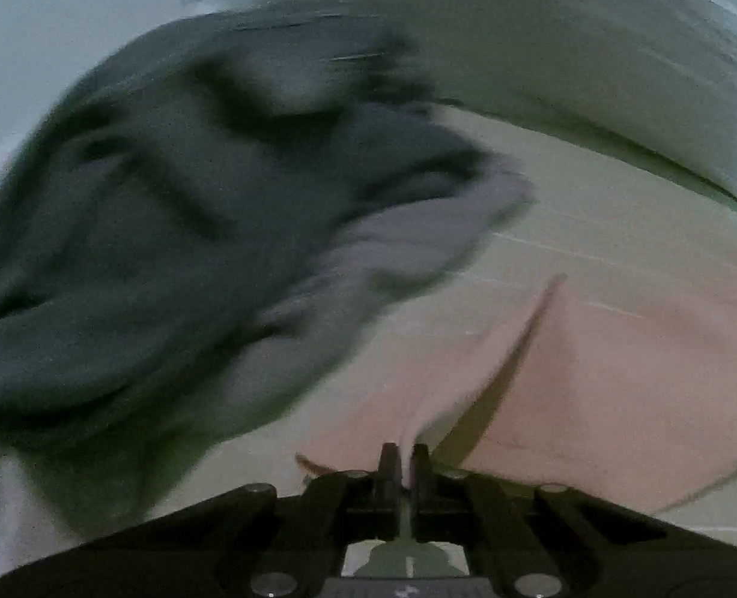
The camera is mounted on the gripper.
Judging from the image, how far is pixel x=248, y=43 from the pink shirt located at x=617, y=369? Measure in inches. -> 10.1
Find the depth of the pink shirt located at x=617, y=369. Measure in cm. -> 21.3
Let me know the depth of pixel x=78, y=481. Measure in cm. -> 17.1
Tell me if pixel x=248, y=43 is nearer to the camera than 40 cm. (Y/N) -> Y
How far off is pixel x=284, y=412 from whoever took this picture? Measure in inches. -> 7.9
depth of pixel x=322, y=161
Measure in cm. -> 22.9
